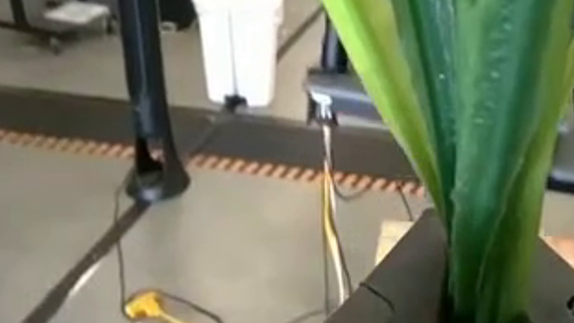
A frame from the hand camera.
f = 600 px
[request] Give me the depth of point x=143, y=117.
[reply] 2.44 m.
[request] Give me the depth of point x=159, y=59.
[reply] 2.35 m.
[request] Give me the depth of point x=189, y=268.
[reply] 2.12 m.
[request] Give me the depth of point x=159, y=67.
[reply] 2.36 m.
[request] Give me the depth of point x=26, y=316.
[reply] 1.96 m.
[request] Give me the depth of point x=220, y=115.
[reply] 3.17 m.
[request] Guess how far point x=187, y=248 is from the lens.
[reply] 2.22 m.
